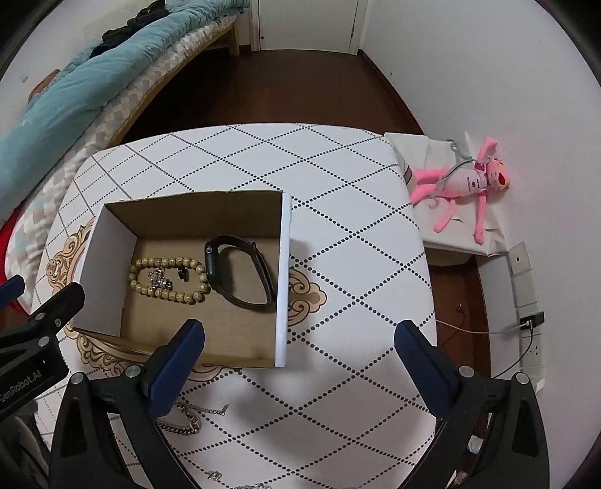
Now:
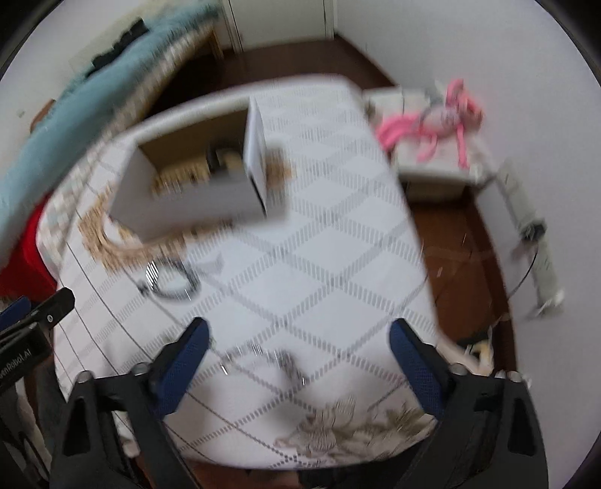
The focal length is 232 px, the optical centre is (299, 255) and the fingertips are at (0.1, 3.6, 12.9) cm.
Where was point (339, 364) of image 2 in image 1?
out of view
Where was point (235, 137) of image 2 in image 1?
[254, 235]
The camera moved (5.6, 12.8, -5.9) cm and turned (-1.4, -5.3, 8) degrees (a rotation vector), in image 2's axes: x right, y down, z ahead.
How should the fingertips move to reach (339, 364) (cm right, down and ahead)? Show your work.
Same point in image 1: out of view, so can't triangulate
Estimated depth ≈ 18.6 cm
Right of the camera ≈ 3.6 cm
Down from the camera ≈ 9.6 cm
From the fingertips = (right, down, depth) - fingertips = (3.6, 9.6, 18.6) - (0.1, 3.6, 12.9) = (3.5, 6.0, 5.7) cm
Between the fingers? no
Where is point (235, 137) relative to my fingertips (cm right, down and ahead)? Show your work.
Same point in image 1: (254, 235)
Lens distortion: too large to triangulate
Estimated depth ≈ 26.0 cm
Right of the camera ≈ -8.1 cm
Down from the camera ≈ -14.9 cm
From the fingertips = (right, down, depth) - fingertips = (-8.1, -14.9, 26.0) - (0.1, 3.6, 12.9) = (-8.2, -18.5, 13.1) cm
Between the fingers? no
